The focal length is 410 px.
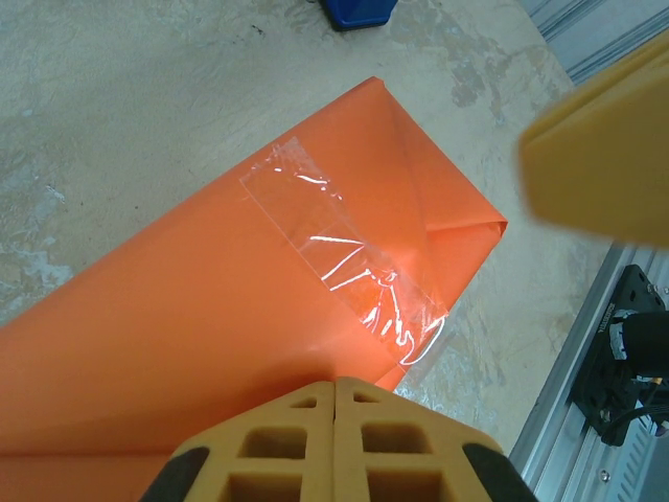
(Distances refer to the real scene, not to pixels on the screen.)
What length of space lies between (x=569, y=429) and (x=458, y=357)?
138 mm

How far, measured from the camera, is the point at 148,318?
0.262 feet

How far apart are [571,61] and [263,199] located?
0.644 meters

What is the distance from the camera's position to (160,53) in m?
0.259

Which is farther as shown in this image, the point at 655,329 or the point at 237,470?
the point at 655,329

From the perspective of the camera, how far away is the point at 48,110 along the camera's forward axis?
221 millimetres

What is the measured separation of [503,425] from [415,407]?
0.294 meters

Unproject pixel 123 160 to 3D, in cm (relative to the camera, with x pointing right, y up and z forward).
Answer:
(-11.9, 5.0, 23.3)

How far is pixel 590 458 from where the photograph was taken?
0.357 m

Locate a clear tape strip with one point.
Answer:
[345, 261]

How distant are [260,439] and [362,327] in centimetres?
3.5

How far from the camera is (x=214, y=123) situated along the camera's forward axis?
0.871ft

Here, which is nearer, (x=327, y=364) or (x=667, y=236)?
(x=667, y=236)

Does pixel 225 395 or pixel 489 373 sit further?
pixel 489 373

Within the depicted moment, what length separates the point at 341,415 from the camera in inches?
2.87

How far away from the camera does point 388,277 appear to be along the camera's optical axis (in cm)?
10.3

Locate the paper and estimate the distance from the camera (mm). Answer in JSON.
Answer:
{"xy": [189, 314], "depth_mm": 83}

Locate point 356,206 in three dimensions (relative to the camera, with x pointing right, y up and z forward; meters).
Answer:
(0.007, 0.011, 0.105)

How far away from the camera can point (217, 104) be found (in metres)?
0.270
